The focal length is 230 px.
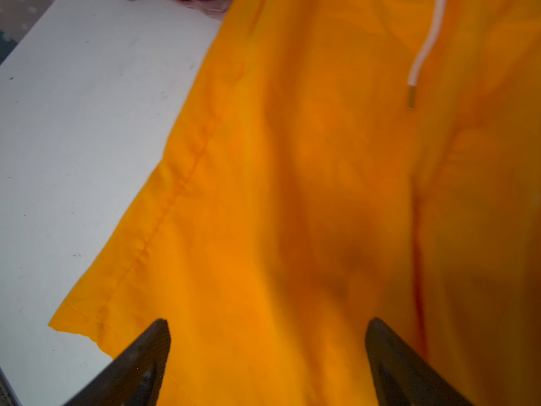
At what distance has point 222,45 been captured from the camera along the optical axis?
8.69 inches

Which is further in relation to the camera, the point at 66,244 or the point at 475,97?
the point at 66,244

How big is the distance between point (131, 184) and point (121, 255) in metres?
0.070

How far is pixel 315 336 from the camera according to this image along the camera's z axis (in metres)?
0.164

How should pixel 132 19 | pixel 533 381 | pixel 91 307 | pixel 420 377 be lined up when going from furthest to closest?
pixel 132 19
pixel 91 307
pixel 533 381
pixel 420 377

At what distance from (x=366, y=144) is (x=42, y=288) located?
336mm

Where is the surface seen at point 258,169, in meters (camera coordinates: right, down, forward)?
(-0.009, -0.024, 0.173)

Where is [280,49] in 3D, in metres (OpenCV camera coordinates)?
(0.009, -0.119, 0.187)

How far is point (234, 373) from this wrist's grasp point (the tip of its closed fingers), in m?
0.109

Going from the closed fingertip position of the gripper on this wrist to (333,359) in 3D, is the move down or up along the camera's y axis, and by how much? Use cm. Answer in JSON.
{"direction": "down", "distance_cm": 5.5}

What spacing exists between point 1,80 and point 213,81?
34.2cm

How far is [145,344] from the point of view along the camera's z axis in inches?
3.06

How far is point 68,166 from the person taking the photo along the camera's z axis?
25.8cm

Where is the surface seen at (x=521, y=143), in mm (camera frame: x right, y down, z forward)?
(163, -36, 148)

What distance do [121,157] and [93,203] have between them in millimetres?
54

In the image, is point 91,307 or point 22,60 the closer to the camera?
point 91,307

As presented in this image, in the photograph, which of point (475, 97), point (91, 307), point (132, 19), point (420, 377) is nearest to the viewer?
point (420, 377)

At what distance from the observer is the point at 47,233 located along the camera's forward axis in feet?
0.798

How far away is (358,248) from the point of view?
0.573 feet

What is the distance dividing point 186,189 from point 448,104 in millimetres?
220

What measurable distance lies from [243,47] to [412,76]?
0.149 metres

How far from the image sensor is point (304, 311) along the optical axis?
0.548ft

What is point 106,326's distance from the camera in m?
0.195

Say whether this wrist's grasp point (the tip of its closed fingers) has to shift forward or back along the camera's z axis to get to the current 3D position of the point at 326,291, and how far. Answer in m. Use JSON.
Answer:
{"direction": "forward", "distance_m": 0.078}

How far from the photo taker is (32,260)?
0.239 m

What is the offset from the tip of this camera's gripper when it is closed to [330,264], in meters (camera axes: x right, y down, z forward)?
(0.048, -0.005, 0.080)
